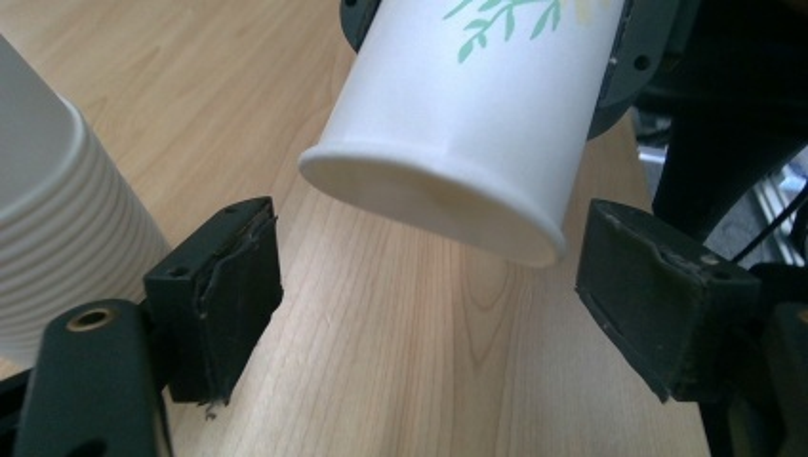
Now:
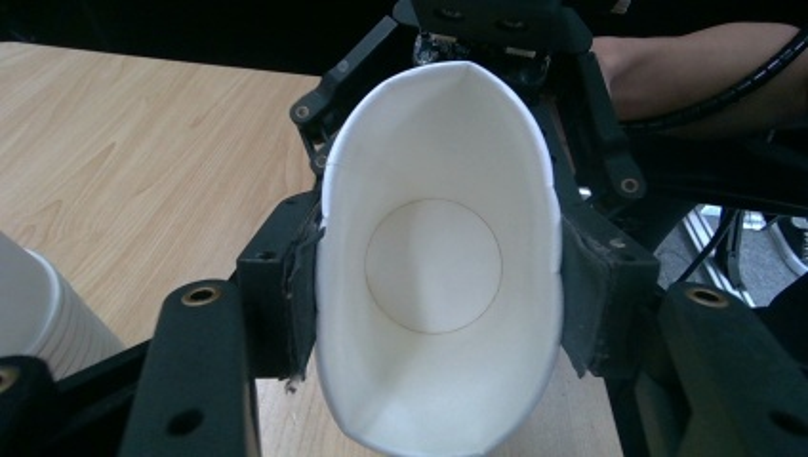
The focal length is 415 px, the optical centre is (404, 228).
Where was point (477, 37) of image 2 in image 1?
out of view
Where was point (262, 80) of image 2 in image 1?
out of view
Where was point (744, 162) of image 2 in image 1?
out of view
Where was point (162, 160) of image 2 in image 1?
[206, 66]
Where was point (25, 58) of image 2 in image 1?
out of view
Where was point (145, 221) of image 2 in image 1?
[187, 122]
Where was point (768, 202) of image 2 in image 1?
out of view
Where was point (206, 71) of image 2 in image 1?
out of view
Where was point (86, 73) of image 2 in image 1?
out of view
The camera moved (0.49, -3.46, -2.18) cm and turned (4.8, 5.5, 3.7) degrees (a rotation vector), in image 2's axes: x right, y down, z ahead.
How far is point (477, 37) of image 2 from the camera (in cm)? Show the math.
Same point in image 1: out of view, so can't triangulate
Depth ≈ 14.3 cm
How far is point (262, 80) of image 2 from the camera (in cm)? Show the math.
Same point in image 1: out of view, so can't triangulate
Depth ≈ 43.9 cm
